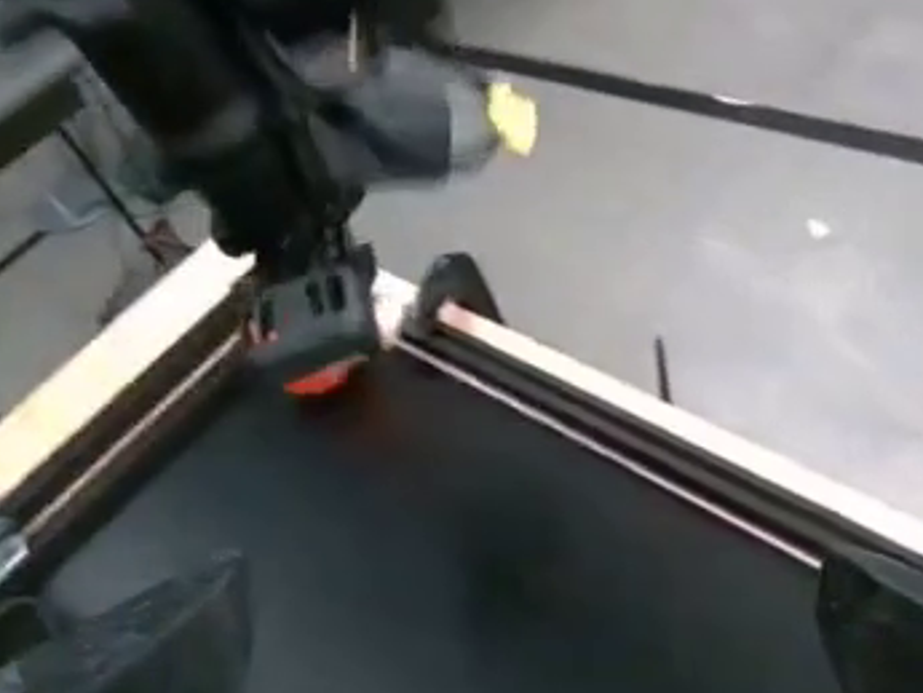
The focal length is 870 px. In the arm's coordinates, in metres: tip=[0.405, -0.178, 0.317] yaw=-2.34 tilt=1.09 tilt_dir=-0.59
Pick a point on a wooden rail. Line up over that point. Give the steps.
Wooden rail: at (672, 450)
Where the gripper would land: below the picture
Gap right in the picture ~ 0.008 m
Gap up in the picture ~ 0.262 m
Picture right, in the arm's axes = (cos(yaw), sin(yaw)) = (cos(-2.34), sin(-2.34)) = (-0.696, -0.718)
Picture up, in the arm's axes = (-sin(yaw), cos(yaw)) = (0.718, -0.696)
Move = gap right * picture right + gap up * picture up = 0.008 * (-0.696, -0.718) + 0.262 * (0.718, -0.696) = (0.183, -0.188) m
New position = tip + move = (0.405, -0.178) + (0.183, -0.188) = (0.588, -0.366) m
Length of the move = sqrt(0.183**2 + (-0.188)**2) = 0.262 m
Lined up before moving (within 0.02 m)? 0.262 >= 0.02, so no
